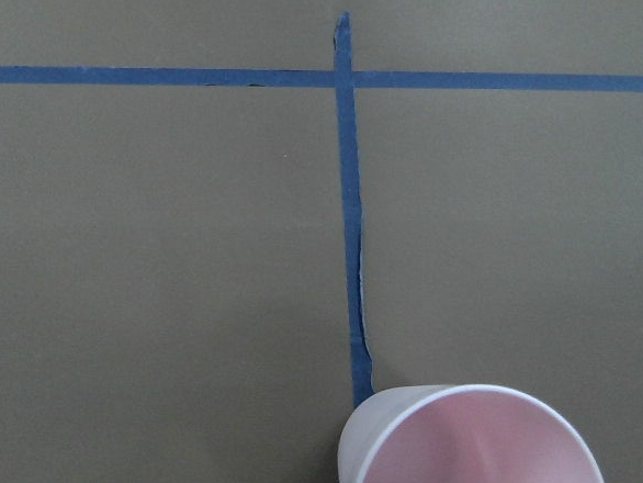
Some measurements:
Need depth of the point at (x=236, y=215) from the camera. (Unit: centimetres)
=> 24.7 cm.
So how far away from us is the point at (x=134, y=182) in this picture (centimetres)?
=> 24.7 cm.
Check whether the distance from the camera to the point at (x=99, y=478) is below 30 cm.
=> Yes.
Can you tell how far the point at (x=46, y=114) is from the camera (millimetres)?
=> 251 mm.
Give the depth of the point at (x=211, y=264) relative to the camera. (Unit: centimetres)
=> 24.1 cm.
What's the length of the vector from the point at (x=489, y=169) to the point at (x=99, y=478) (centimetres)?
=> 23.3 cm.
